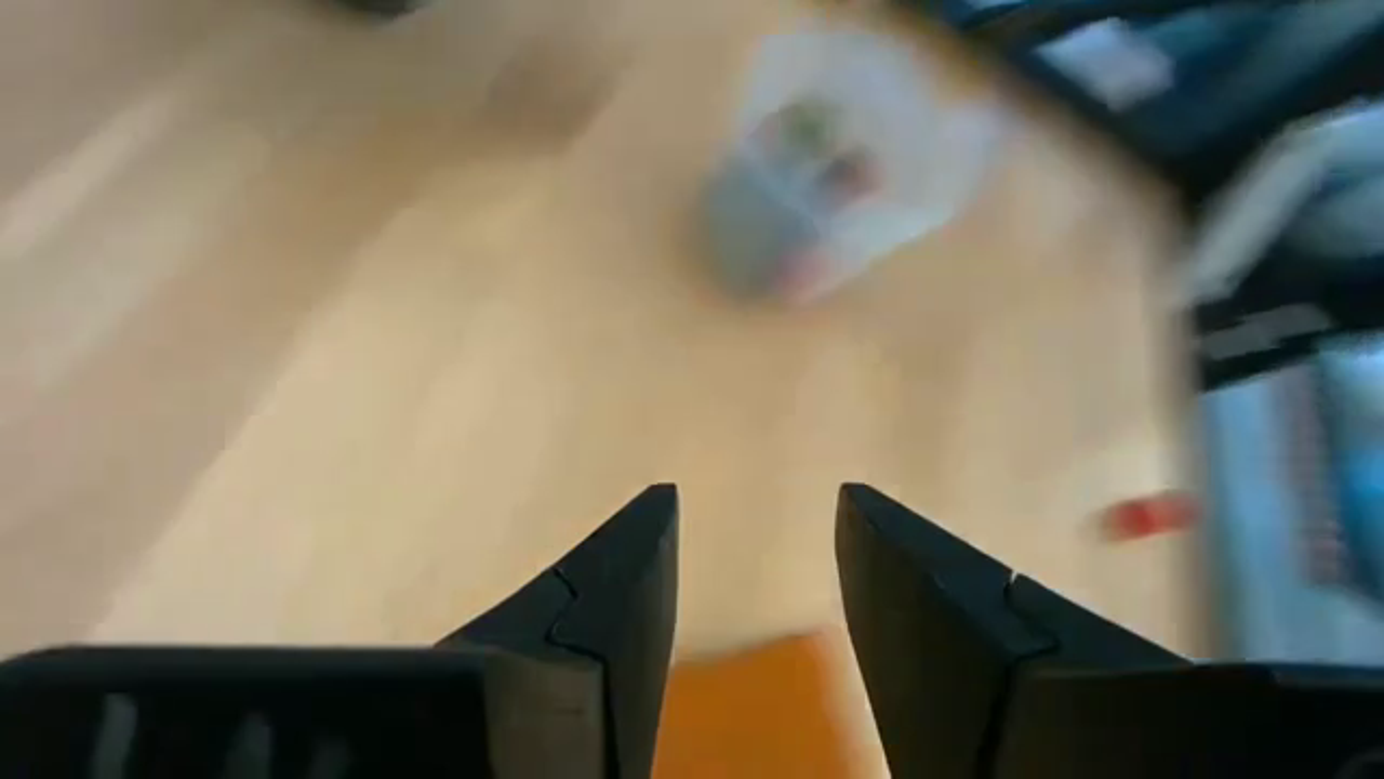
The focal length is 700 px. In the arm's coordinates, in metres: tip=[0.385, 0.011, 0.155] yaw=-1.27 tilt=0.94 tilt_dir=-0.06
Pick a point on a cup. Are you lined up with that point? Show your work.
Cup: at (833, 161)
Going straight down, the gripper lands at: (524, 661)
Offset right in the picture ≈ 0.106 m
Offset up in the picture ≈ 0.224 m
Picture right, in the arm's axes = (cos(yaw), sin(yaw)) = (cos(-1.27), sin(-1.27)) = (0.296, -0.955)
Picture up, in the arm's axes = (-sin(yaw), cos(yaw)) = (0.955, 0.296)
Move = offset right · picture right + offset up · picture up = 0.106 · (0.296, -0.955) + 0.224 · (0.955, 0.296) = (0.245, -0.035) m
Target = tip + move = (0.385, 0.011) + (0.245, -0.035) = (0.630, -0.024) m
Distance to move = √(0.245² + (-0.035)²) = 0.247 m
Lined up (within 0.02 m)? 0.247 ≥ 0.02, so no
